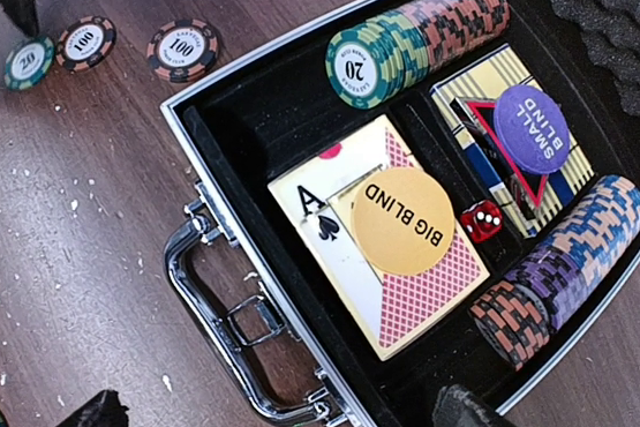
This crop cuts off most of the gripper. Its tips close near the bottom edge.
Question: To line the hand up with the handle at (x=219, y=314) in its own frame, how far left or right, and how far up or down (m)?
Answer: Left: 0.029 m and down: 0.033 m

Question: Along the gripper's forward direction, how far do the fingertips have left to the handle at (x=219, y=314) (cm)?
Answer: 8.2 cm

